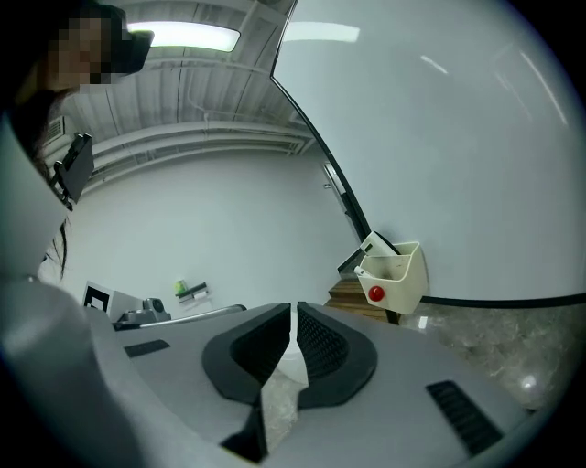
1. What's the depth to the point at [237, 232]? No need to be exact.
56 in
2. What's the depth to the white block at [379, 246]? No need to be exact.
11 in
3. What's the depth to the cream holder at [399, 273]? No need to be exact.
9 in
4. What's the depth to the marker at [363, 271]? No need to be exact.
11 in
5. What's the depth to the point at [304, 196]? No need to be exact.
85 in
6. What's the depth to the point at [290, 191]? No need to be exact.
80 in
